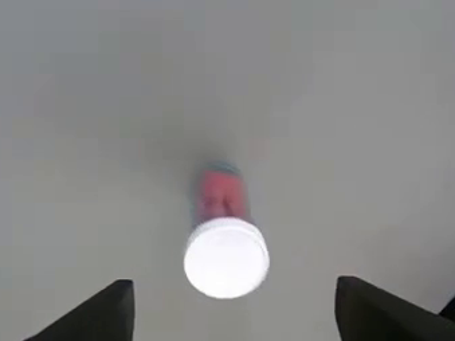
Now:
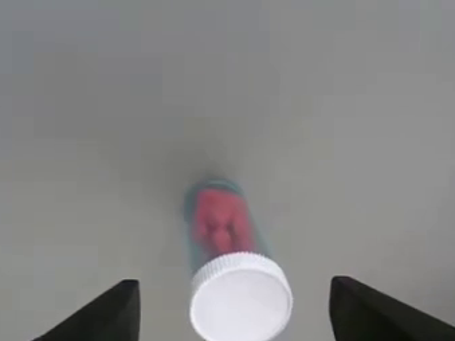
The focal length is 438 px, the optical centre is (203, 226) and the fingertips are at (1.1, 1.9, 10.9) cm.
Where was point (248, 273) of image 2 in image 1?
[232, 233]
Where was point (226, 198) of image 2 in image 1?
[224, 179]
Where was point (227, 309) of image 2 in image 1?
[215, 263]
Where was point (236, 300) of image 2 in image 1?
[223, 255]
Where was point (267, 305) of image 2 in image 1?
[249, 261]
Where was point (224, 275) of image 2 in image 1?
[212, 234]
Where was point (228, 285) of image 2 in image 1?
[216, 242]
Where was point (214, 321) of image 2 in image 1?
[204, 273]
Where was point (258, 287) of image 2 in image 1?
[240, 244]
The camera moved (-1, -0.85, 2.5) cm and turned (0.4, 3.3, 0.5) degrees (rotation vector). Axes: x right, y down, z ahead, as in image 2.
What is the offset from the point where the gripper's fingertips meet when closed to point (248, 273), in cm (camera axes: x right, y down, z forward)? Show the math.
In image 1: (232, 233)
Lens distortion: small
With the camera's turn undone = (232, 233) rotated by (-0.4, -3.3, -0.5) degrees = (207, 236)
Parallax in x = 207 - 248 = -41 px
Pixels from centre = 207 - 203 = 4 px
Depth = (focal length * move right - pixels from centre * move ahead) / parallax = (438 * (-1) - 4 * 2.5) / (-41) = (-438 - 10) / (-41) = -448 / (-41) = 10.9 cm
Right of the camera = (x - centre x) * depth / focal length = (248 - 203) * 10.9 / 438 = 1.1 cm
Down from the camera = (y - centre y) * depth / focal length = (273 - 226) * 10.9 / 438 = 1.2 cm
Offset = (right, down, depth) - fingertips = (1.1, 1.2, 10.9) - (1.1, 1.9, 10.9) = (0.0, -0.7, 0.0) cm
Is that point where the fingertips would close? yes
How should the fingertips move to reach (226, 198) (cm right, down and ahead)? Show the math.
In image 1: (224, 179)
Lens distortion: small
With the camera's turn undone = (224, 179) rotated by (-0.4, -3.3, -0.5) degrees = (198, 182)
Parallax in x = 198 - 226 = -28 px
Pixels from centre = 198 - 203 = -5 px
Depth = (focal length * move right - pixels from centre * move ahead) / parallax = (438 * (-1) - (-5) * 2.5) / (-28) = (-438 - (-12.5)) / (-28) = -425.5 / (-28) = 15.2 cm
Right of the camera = (x - centre x) * depth / focal length = (226 - 203) * 15.2 / 438 = 0.8 cm
Down from the camera = (y - centre y) * depth / focal length = (198 - 226) * 15.2 / 438 = -1.0 cm
Offset = (right, down, depth) - fingertips = (0.8, -1.0, 15.2) - (1.1, 1.9, 10.9) = (-0.3, -2.9, 4.3) cm
Is that point where the fingertips would close? no
